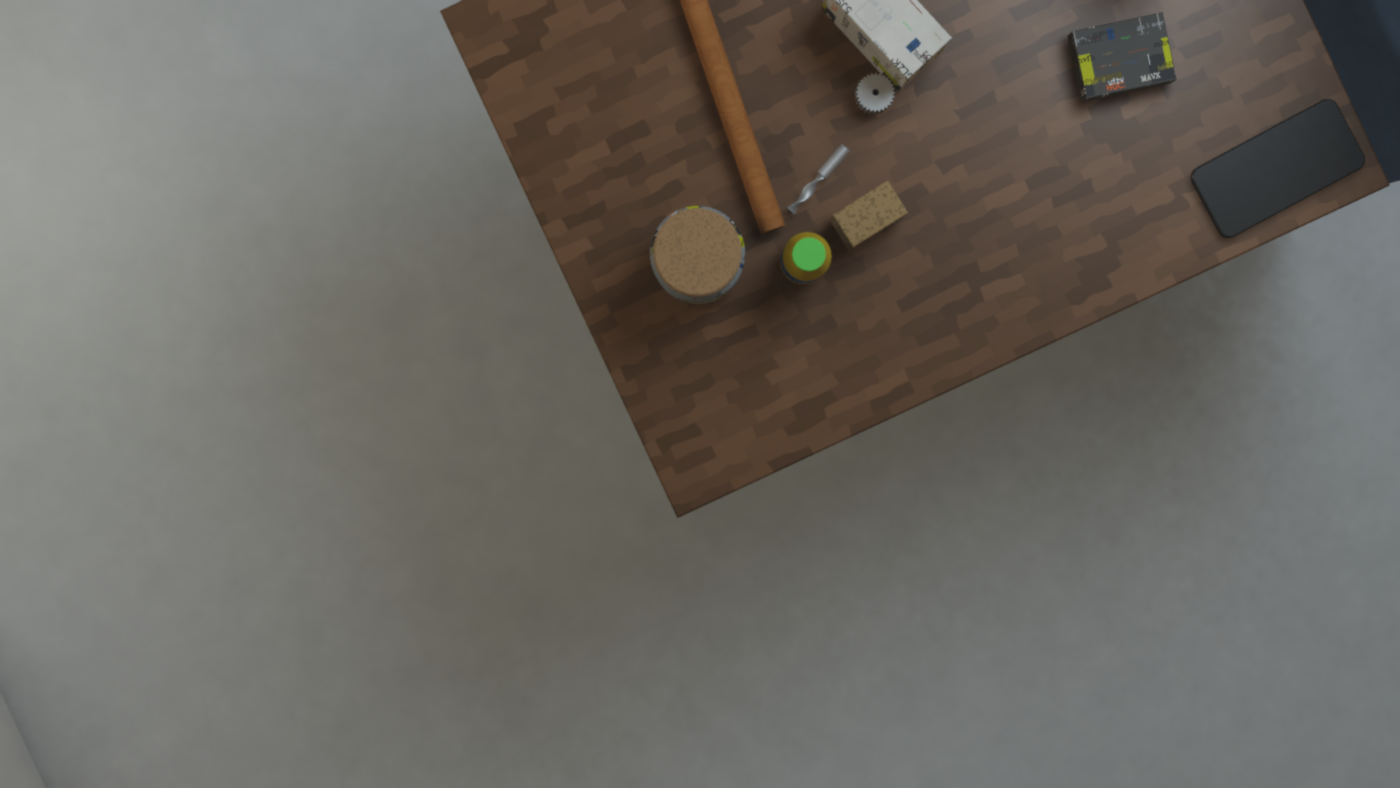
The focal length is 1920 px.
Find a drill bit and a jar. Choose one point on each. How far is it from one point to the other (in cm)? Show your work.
Drill bit: at (821, 175), depth ≈ 184.2 cm
Jar: at (697, 254), depth ≈ 174.5 cm
Offset across the image ≈ 14.5 cm
Depth offset = 184.2 − 174.5 = 9.7 cm
Straight-line distance = √(offset across the image² + depth offset²) = √(14.5² + 9.7²) = 17.4 cm
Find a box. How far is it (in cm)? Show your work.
Location: (1121, 57)
Opposite edges: (1074, 67), (1169, 47)
Size in the image = √((1169 − 1074)² + (67 − 47)²) = 97 px
Physical size ≈ 9.2 cm
Depth = focal length × physical size / size in the image = 1920 × 9.2 / 97 = 182.1 cm
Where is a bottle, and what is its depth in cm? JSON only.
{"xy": [805, 258], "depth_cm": 173.9}
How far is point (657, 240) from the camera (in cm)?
174.5
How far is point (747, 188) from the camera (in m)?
1.833
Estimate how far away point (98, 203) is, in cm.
248.9
